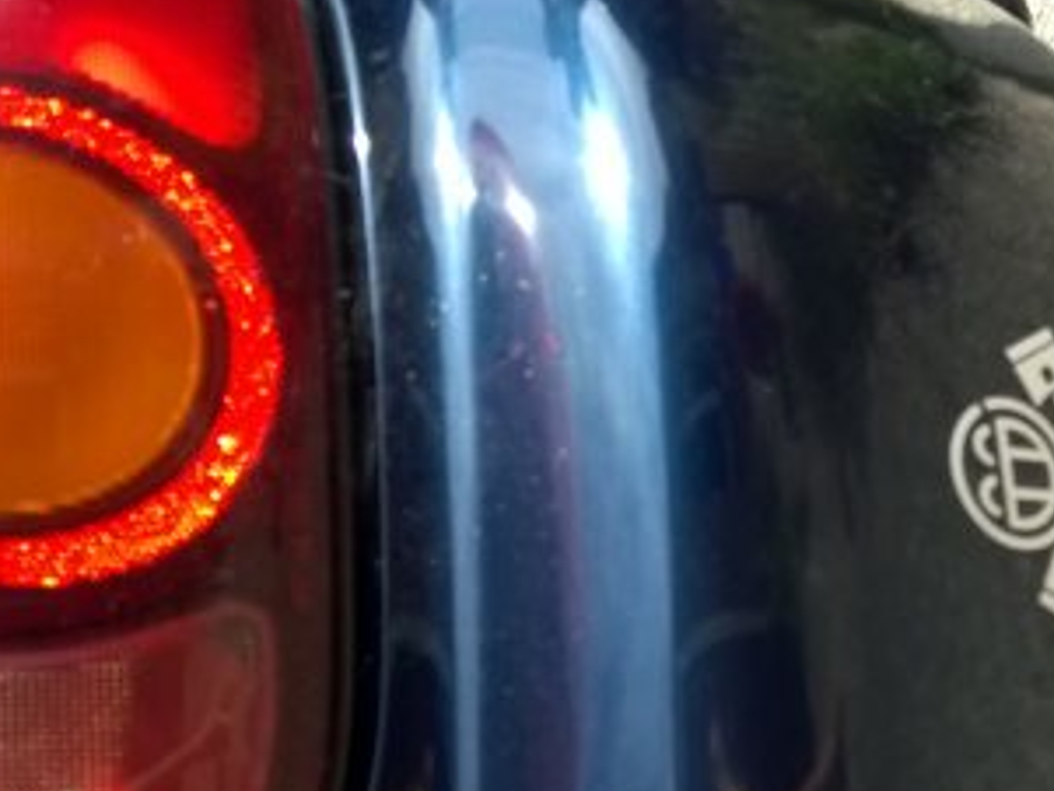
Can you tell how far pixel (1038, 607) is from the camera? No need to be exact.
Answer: Approximately 1030 millimeters.
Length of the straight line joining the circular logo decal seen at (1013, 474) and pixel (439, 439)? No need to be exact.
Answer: Best guess: 152 millimeters.
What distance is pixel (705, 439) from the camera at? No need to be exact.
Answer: 976 millimeters from the camera.
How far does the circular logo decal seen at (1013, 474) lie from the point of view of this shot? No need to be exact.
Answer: Maybe 1030 millimeters.
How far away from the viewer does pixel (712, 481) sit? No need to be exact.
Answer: Around 975 millimeters.
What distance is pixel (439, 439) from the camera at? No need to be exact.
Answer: Roughly 986 millimeters from the viewpoint.
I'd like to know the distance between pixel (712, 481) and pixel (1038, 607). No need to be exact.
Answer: Just about 103 millimeters.
